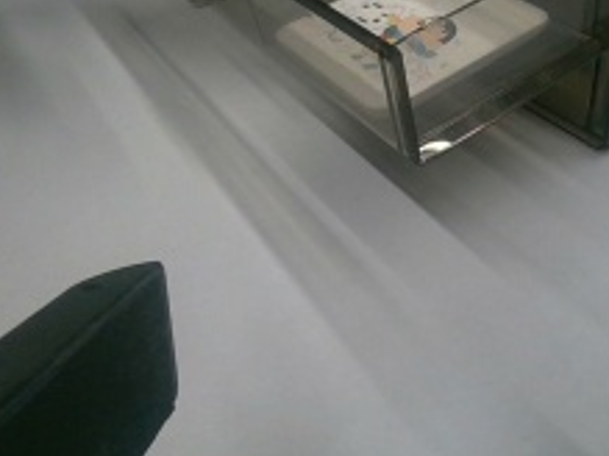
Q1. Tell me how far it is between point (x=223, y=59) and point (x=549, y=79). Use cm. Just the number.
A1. 15.0

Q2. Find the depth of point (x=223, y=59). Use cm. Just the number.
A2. 26.0

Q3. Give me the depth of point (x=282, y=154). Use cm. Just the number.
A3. 20.6

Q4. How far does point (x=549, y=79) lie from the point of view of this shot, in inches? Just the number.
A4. 5.9

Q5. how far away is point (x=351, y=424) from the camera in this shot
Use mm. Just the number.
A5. 131

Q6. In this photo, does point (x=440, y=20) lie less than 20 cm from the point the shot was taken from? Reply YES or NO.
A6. YES

